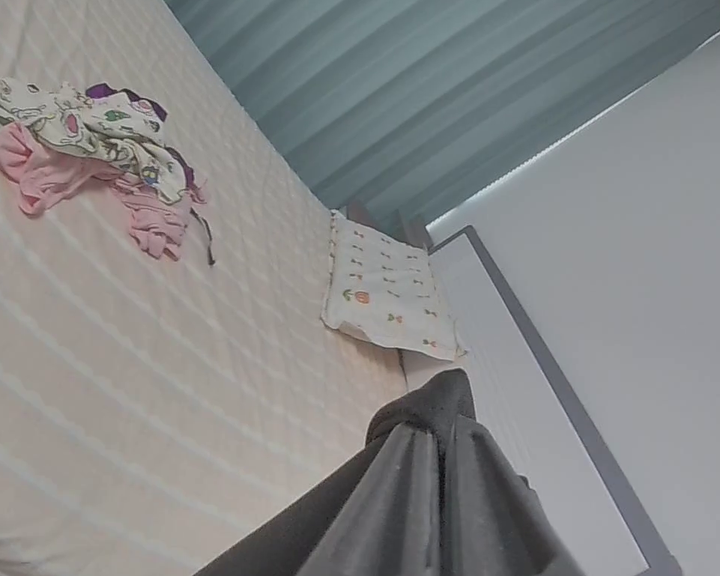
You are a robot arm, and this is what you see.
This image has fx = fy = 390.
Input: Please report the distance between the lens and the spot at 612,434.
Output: ~0.671 metres
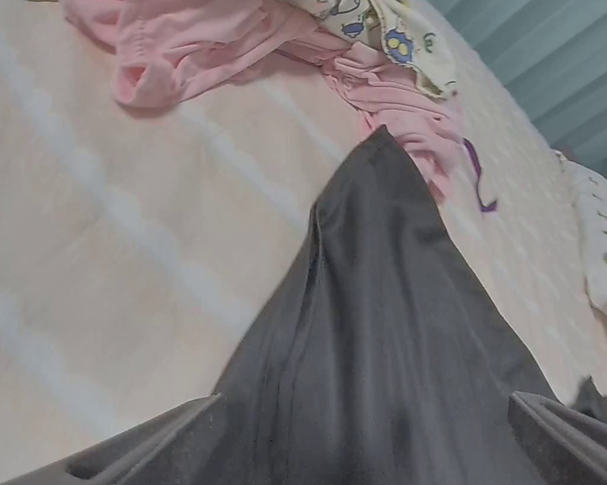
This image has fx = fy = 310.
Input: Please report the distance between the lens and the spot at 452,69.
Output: ~0.274 metres
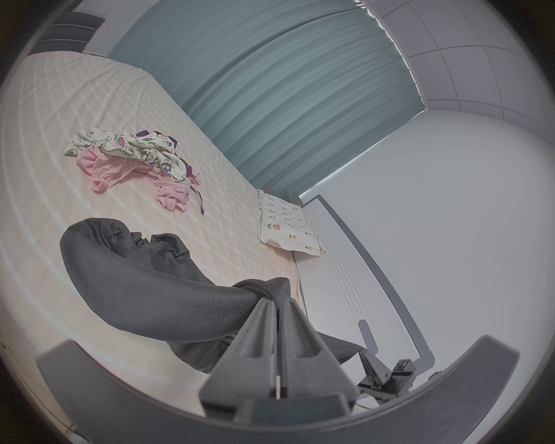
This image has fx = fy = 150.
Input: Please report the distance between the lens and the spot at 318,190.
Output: ~1.592 metres
